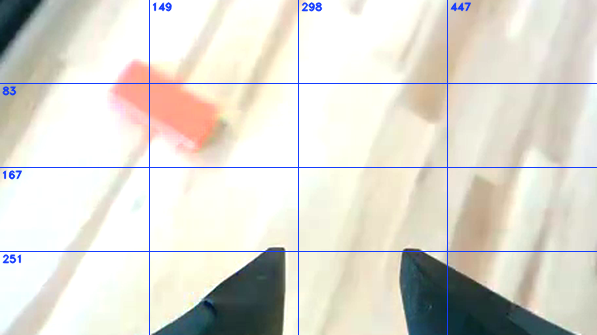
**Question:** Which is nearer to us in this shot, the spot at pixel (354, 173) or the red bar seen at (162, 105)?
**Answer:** red bar seen at (162, 105)

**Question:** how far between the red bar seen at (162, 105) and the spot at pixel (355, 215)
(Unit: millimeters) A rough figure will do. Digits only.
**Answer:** 149

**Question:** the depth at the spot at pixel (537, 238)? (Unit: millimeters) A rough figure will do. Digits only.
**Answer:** 346

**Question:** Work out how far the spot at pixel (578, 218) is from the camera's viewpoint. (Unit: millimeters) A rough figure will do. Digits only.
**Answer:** 363

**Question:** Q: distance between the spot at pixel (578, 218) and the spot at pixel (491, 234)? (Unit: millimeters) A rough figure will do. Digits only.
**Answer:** 99

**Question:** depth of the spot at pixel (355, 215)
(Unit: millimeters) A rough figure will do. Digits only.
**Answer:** 303

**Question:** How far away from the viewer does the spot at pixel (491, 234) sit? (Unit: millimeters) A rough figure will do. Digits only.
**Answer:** 333

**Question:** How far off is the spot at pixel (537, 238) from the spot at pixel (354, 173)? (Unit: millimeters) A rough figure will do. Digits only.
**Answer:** 173

